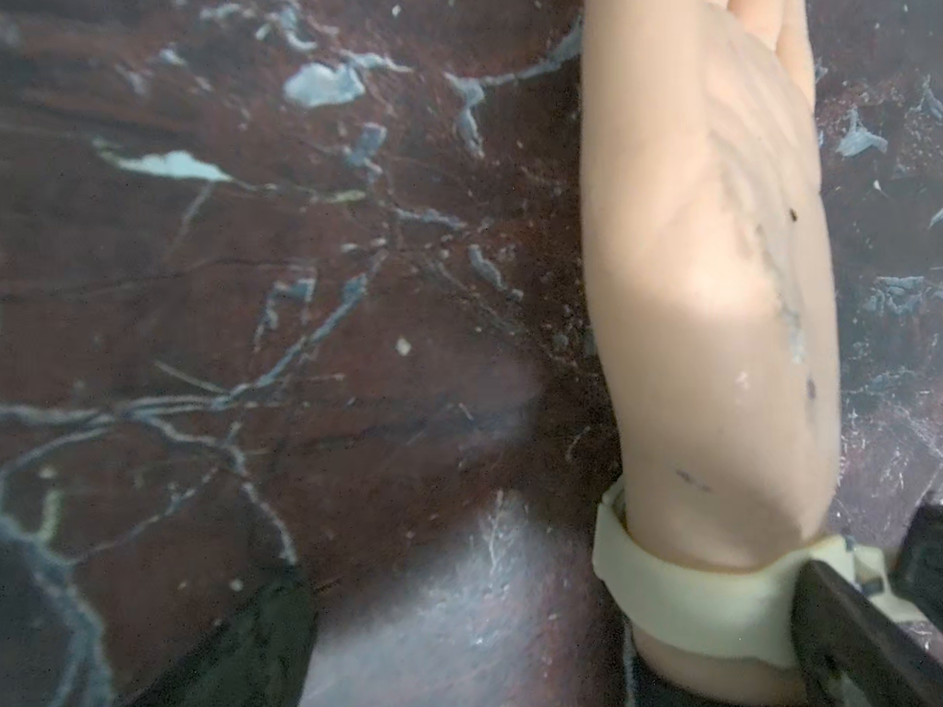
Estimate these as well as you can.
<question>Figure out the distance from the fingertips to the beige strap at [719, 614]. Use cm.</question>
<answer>My estimate: 3.2 cm.</answer>
